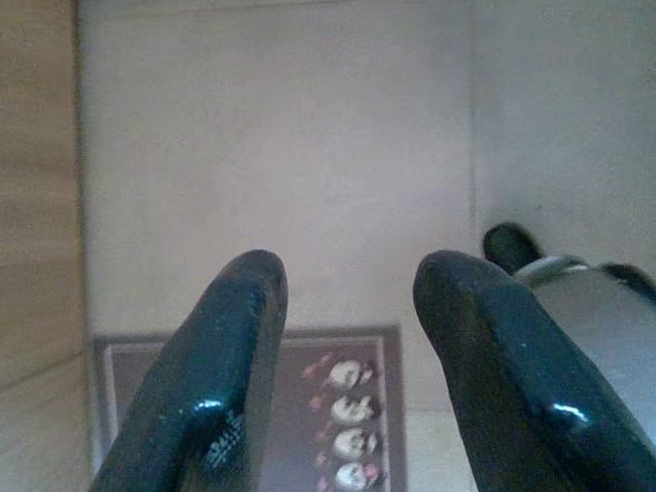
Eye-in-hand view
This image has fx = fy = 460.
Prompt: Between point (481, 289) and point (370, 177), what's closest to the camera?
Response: Point (481, 289) is the nearer one.

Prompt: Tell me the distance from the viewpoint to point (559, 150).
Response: It's 591 millimeters away.

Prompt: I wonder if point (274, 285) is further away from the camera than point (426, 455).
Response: No

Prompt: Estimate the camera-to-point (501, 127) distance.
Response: 596 millimeters from the camera.

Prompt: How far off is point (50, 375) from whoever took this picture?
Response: That's 557 millimeters.

